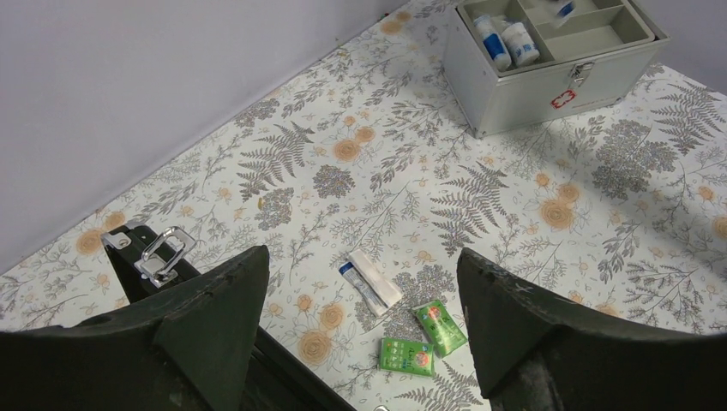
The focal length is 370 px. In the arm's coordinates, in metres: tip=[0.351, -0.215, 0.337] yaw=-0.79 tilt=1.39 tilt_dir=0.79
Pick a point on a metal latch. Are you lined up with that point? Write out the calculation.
Metal latch: at (153, 265)
Spot straight below the gripper: (375, 361)
Error right in the picture ≈ -0.145 m
Error up in the picture ≈ 0.030 m
Picture right, in the arm's axes = (cos(yaw), sin(yaw)) = (cos(-0.79), sin(-0.79)) = (0.704, -0.710)
Picture up, in the arm's axes = (-sin(yaw), cos(yaw)) = (0.710, 0.704)
Move = error right × picture right + error up × picture up = -0.145 × (0.704, -0.710) + 0.030 × (0.710, 0.704) = (-0.081, 0.124) m
Target = tip + move = (0.351, -0.215) + (-0.081, 0.124) = (0.270, -0.091) m
Length of the move = √((-0.081)² + 0.124²) = 0.148 m
Lined up (within 0.02 m)? 0.148 ≥ 0.02, so no
